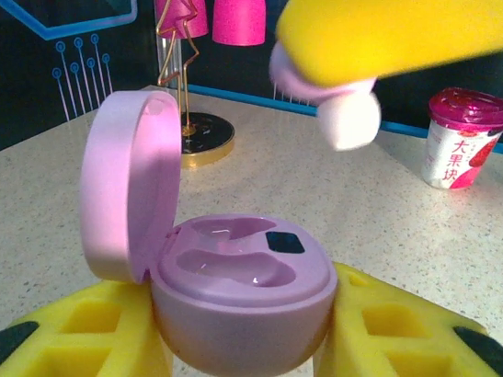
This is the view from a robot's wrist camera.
If paper is unrolled rightward across the image from beyond both, which of the pink-lidded cup or the lid vanishes under it second?
Answer:
the pink-lidded cup
Would the lens need a shorter focus distance for the pink-lidded cup than for the lid?
Answer:
no
In a depth map where nearer surfaces are rendered brighter, which of the pink-lidded cup or the lid would appear brighter?
Answer:
the lid
Moving sideways, through which edge could the pink-lidded cup leave the frame only after the longer trip: left or right?
Answer:
left
Suppose the image is cut in two down the middle and only the left piece is saved. Is the lid in the saved piece?
Answer:
yes
